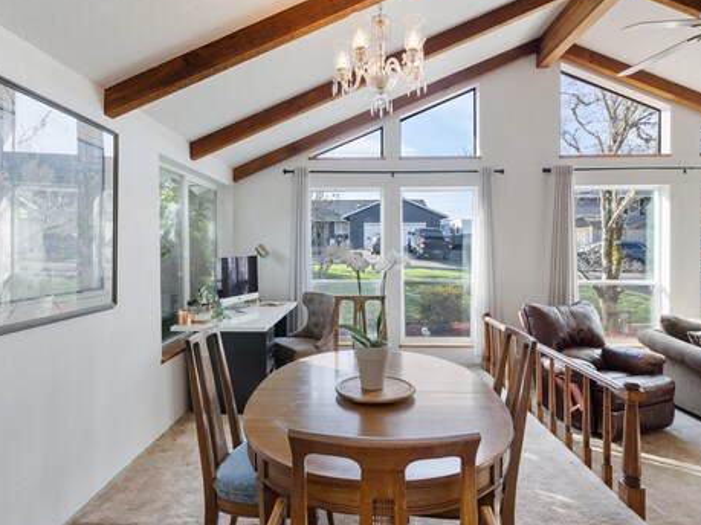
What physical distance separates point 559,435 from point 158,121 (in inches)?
148

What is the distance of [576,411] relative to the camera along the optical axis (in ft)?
12.0

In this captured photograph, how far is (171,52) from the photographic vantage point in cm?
246

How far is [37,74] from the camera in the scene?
1.97 meters

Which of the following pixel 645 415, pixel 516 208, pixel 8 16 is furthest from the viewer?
pixel 516 208

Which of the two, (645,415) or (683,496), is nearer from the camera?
(683,496)

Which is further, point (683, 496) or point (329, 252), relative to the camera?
point (683, 496)

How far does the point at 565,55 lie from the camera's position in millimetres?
5171

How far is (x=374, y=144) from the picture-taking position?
17.4 feet

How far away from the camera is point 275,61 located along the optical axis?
3046mm

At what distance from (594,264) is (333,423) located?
473cm

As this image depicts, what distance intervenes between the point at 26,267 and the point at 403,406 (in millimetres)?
1692

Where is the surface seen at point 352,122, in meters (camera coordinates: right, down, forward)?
(0.01, -1.59, 5.14)

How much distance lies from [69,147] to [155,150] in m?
1.00

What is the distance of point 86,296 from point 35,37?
4.03 feet

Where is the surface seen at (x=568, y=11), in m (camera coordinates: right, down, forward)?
(2.09, -2.42, 4.41)

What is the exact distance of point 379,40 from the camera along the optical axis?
7.09ft

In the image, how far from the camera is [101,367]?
248cm

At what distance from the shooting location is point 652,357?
146 inches

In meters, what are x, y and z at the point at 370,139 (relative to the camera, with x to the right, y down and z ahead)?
(0.22, -1.44, 5.31)

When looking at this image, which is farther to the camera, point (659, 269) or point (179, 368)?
point (659, 269)

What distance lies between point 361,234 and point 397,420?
382 centimetres

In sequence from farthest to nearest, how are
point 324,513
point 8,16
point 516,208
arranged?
point 516,208, point 324,513, point 8,16
